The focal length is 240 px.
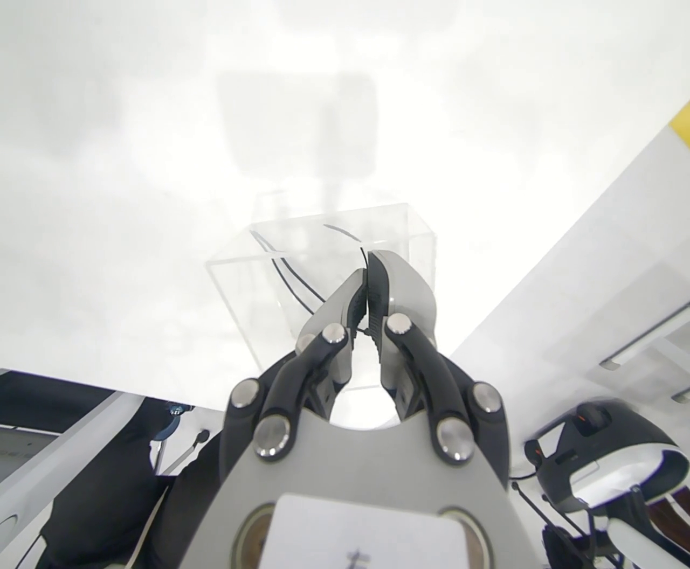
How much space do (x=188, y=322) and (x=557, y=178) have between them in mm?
238

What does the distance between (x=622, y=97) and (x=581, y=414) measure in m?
1.993

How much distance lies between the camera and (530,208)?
0.440 feet

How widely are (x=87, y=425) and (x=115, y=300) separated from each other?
0.537m

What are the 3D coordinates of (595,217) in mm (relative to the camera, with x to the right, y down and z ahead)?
(824, -174, 862)

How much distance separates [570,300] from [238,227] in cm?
133.3

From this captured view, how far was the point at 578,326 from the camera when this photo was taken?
1120mm

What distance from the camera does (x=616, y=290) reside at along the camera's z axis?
102.9cm

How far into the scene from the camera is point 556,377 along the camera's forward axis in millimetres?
1300

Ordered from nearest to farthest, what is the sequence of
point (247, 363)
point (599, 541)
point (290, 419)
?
point (290, 419), point (247, 363), point (599, 541)

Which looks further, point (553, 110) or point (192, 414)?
point (192, 414)

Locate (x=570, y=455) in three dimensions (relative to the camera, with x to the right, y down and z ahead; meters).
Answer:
(1.165, 1.081, 1.369)

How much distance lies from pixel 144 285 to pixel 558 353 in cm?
158.6

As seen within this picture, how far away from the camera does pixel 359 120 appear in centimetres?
11.0

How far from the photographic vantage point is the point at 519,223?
138 mm

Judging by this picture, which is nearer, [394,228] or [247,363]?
[394,228]

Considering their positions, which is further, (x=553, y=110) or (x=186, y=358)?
(x=186, y=358)

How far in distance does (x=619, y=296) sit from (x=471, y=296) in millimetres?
1358

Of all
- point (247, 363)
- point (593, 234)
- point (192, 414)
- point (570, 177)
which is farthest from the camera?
point (192, 414)

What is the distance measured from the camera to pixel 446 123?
0.112m

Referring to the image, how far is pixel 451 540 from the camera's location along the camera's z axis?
4.5cm

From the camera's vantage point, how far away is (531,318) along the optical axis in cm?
108.0

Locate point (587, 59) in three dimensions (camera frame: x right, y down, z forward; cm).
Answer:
(9.5, -8.9, 10.3)
